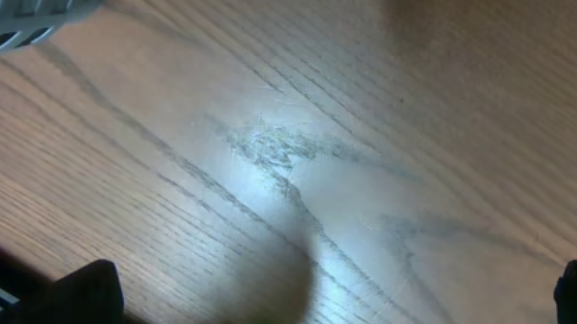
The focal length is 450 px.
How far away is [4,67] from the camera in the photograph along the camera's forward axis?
0.292 meters

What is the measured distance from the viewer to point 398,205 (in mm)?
265

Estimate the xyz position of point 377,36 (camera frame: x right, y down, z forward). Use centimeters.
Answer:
(4.9, -6.8, 23.9)

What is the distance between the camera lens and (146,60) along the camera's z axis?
271mm

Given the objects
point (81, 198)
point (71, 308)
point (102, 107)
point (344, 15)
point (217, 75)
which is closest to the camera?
point (71, 308)

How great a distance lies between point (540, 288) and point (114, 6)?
30.1 cm

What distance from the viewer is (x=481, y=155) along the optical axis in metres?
0.245

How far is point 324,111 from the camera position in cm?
25.7

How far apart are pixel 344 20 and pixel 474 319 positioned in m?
0.198

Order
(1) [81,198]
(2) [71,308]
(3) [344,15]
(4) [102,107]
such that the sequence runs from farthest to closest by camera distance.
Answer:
(1) [81,198]
(4) [102,107]
(3) [344,15]
(2) [71,308]

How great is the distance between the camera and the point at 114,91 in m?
0.281

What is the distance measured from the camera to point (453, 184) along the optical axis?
0.254 meters

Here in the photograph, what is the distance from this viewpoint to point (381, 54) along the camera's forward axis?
24.1 centimetres

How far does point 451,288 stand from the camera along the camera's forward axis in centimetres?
27.3

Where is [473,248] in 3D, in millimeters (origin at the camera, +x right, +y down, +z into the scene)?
(110, 51, 263)

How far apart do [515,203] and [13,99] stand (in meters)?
0.312

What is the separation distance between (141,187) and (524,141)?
233 mm

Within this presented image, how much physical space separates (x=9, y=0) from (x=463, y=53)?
208 millimetres

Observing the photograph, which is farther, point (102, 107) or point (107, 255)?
point (107, 255)

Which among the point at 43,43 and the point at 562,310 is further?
the point at 43,43

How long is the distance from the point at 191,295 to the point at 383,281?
0.419ft

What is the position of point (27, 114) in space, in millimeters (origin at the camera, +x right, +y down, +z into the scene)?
(-164, -30, 299)

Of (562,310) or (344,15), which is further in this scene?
(344,15)
